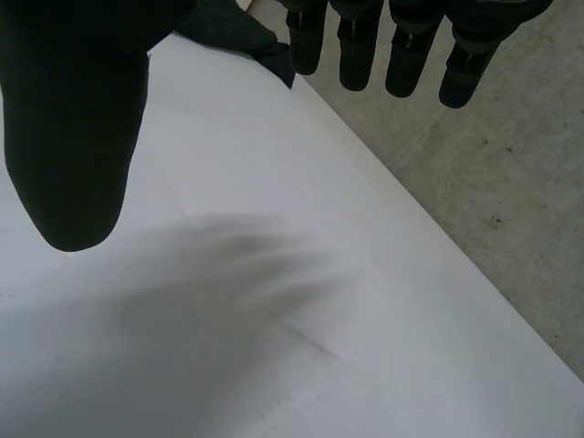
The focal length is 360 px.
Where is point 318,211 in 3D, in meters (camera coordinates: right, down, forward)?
(0.029, -0.005, 0.356)

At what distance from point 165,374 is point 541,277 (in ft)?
2.018

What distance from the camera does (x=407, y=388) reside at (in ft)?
0.807

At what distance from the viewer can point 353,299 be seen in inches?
11.13

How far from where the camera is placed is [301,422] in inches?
6.89

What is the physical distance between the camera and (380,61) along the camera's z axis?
2.360ft

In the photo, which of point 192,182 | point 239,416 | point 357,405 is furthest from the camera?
point 192,182

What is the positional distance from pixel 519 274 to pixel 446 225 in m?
0.138

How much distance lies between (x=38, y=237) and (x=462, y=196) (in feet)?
2.087

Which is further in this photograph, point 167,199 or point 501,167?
point 501,167

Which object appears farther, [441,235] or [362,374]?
[441,235]

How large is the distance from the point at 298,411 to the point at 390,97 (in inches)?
25.97

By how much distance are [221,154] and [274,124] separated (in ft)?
0.529

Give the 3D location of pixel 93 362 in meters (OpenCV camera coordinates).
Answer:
(-0.075, 0.056, 0.136)

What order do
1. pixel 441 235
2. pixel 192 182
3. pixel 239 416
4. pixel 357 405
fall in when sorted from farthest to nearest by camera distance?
pixel 441 235 → pixel 192 182 → pixel 357 405 → pixel 239 416

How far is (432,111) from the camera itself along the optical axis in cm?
66.4

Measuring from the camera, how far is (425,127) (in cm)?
67.1

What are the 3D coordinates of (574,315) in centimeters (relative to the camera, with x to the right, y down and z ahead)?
(43.4, 15.1, 54.1)

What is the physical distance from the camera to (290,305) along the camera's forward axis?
0.762ft

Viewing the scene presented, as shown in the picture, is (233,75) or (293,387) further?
(233,75)

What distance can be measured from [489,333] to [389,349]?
0.227 m

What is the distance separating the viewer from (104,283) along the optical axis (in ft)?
0.533

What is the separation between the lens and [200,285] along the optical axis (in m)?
0.197
